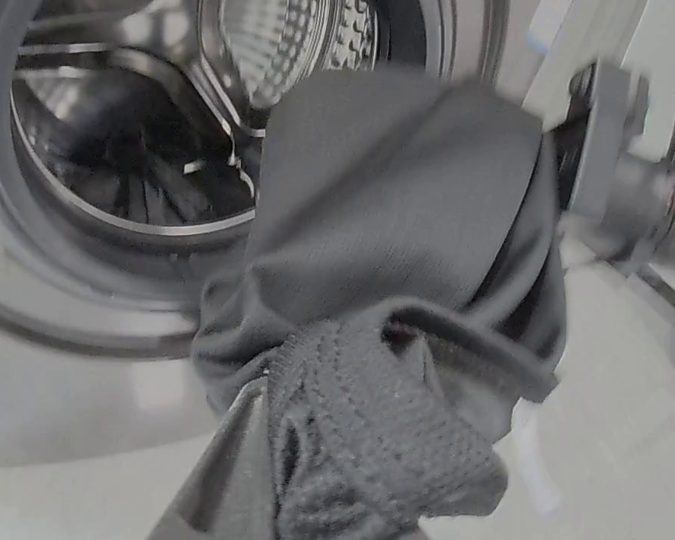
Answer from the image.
The spot at pixel (161, 39) — depth? In millimeters, please. Answer in JSON.
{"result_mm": 382}
Now find how far the spot at pixel (179, 411) is from the spot at pixel (30, 290). In millimeters, please. Answer in JSON.
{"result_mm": 246}
closer to camera: the spot at pixel (92, 507) or the spot at pixel (68, 394)? Answer in JSON.
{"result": "spot at pixel (68, 394)"}
How much is the distance from the spot at pixel (161, 39) to the spot at pixel (68, 394)? In millimeters, please. Answer in JSON.
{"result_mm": 398}
Of the spot at pixel (30, 290) and the spot at pixel (179, 411), which one is farther from the camera? Answer in JSON.
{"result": "spot at pixel (179, 411)"}
What's the depth to the spot at pixel (185, 28)? In millimeters, please. Answer in JSON.
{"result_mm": 386}
